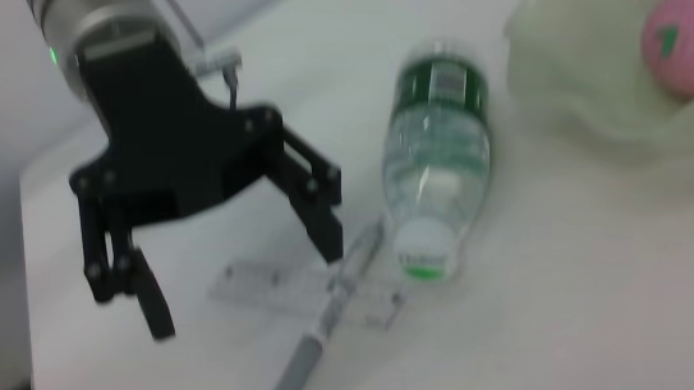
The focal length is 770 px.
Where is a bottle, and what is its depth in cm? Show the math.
Position in the image: (437, 146)
Edges: (384, 159), (490, 159)
Size in the image = 490 − 384 = 106 px
Physical size ≈ 5.9 cm
Depth = focal length × physical size / size in the image = 770 × 5.9 / 106 = 42.9 cm
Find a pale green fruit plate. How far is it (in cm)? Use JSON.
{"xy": [577, 67], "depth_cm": 45.4}
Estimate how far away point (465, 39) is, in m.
0.605
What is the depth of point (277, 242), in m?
0.510
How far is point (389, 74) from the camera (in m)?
0.617
